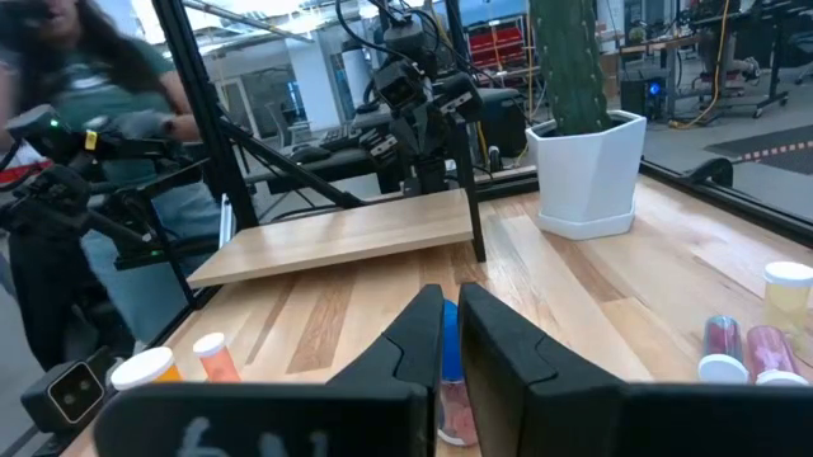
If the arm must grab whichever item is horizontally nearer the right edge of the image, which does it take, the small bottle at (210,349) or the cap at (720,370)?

The cap.

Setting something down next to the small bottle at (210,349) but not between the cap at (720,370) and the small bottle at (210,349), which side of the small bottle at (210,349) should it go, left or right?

Left.

